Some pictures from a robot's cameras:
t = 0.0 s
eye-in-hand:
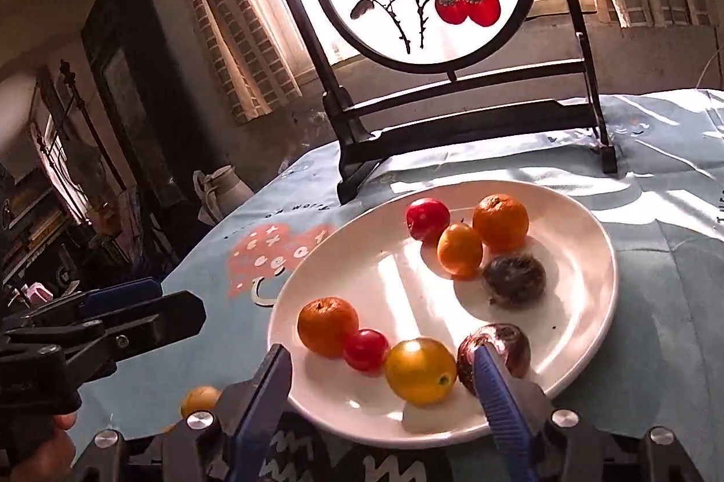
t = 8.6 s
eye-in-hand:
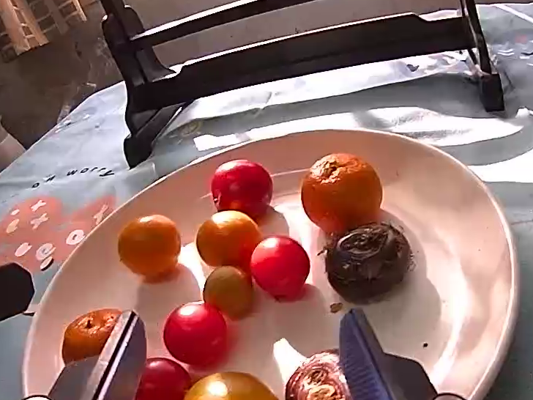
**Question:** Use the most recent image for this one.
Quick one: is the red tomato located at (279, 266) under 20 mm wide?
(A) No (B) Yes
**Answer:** A

